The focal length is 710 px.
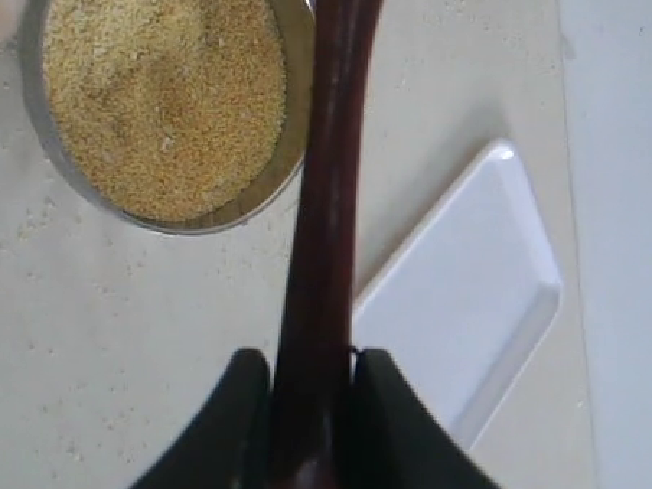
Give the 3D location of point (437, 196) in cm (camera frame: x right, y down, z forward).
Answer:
(8.1, -3.5, 51.8)

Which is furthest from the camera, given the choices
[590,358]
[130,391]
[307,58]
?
[590,358]

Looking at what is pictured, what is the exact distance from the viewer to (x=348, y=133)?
0.112 meters

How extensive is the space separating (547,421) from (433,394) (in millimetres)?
189

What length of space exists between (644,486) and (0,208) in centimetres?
68.6

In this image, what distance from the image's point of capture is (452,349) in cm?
55.9

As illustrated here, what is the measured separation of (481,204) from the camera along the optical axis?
0.555m

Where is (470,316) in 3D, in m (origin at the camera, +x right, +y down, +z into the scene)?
(0.115, 0.057, 0.569)

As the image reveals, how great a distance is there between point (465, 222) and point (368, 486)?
46.4cm

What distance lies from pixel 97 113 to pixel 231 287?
0.144 metres

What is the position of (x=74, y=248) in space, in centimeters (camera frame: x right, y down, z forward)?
(-11.9, 0.2, 33.7)

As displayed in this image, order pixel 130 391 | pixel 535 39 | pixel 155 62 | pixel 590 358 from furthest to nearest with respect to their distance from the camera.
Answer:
pixel 590 358, pixel 535 39, pixel 130 391, pixel 155 62

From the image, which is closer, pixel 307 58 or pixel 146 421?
pixel 307 58

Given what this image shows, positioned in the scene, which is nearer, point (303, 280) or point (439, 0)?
point (303, 280)

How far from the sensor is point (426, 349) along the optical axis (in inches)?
21.09

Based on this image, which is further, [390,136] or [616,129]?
[616,129]

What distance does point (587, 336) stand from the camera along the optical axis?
712 mm

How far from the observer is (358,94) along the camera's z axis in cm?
11.3

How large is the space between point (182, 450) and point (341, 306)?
0.115ft

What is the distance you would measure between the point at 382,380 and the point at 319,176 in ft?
0.107

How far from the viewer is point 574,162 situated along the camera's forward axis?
0.638 meters

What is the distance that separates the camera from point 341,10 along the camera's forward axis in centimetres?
11.1

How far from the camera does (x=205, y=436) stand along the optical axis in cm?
8.8
